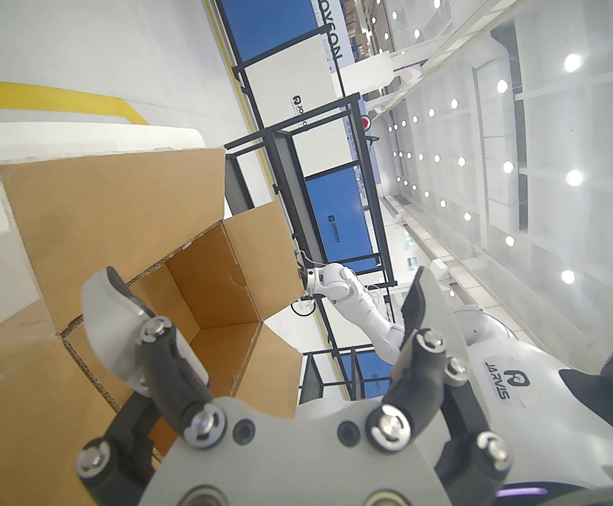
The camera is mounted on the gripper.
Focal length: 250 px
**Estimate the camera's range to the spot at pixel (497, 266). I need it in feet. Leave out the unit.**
15.8

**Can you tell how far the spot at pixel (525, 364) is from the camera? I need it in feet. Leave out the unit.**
1.3

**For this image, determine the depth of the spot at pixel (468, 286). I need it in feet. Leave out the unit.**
17.1

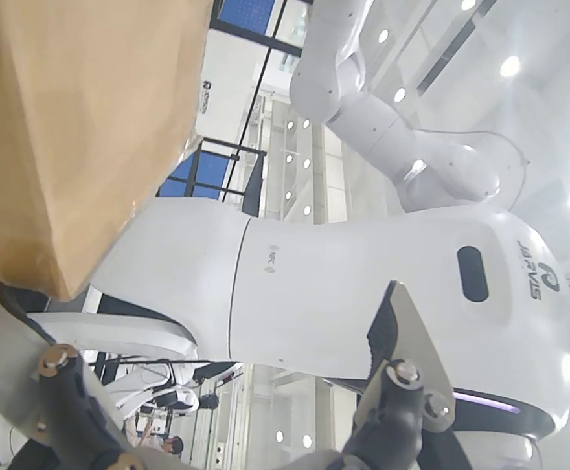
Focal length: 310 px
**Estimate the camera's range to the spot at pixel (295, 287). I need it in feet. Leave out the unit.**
1.2

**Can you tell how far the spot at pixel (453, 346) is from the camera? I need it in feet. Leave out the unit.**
1.1

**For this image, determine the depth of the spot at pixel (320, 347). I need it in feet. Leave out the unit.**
1.2

